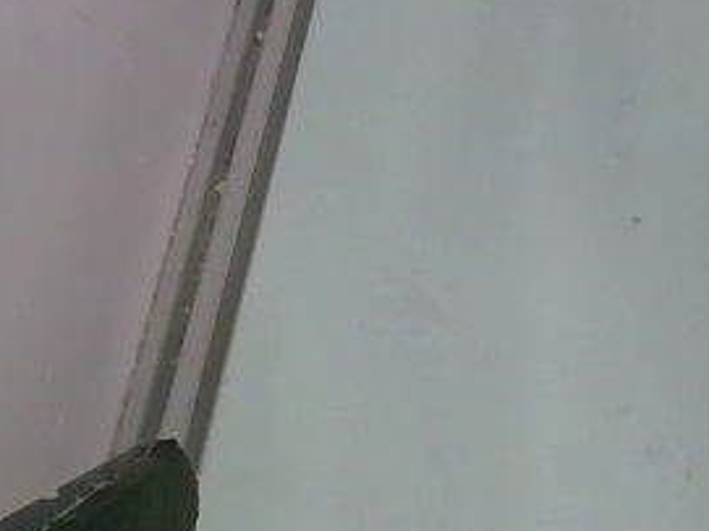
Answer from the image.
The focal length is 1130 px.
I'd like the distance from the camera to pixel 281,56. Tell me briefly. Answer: The distance from the camera to pixel 281,56 is 494 mm.
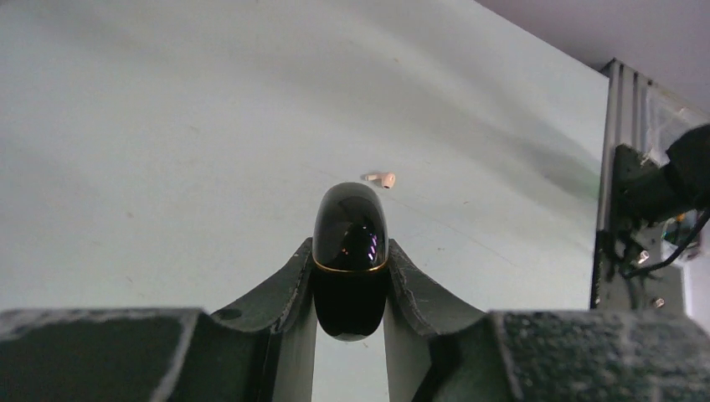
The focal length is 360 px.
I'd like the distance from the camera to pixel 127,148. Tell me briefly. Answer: The distance from the camera to pixel 127,148 is 337 mm.
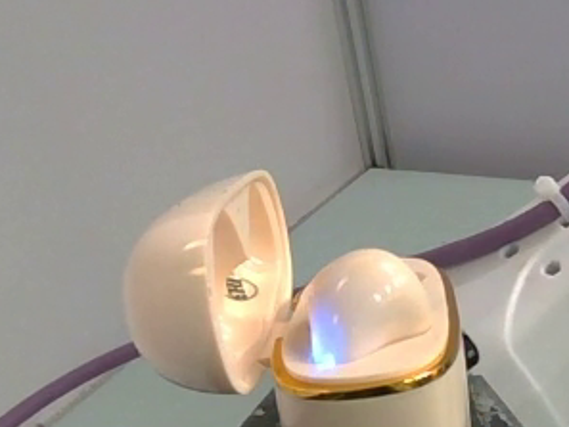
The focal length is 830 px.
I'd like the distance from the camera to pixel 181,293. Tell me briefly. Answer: The distance from the camera to pixel 181,293 is 93 mm.
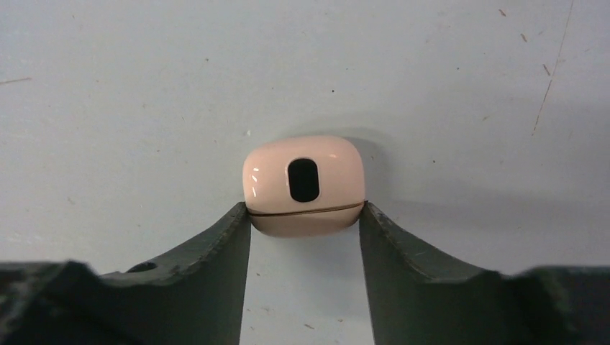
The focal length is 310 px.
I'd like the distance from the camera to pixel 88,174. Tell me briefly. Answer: The distance from the camera to pixel 88,174 is 146 mm.
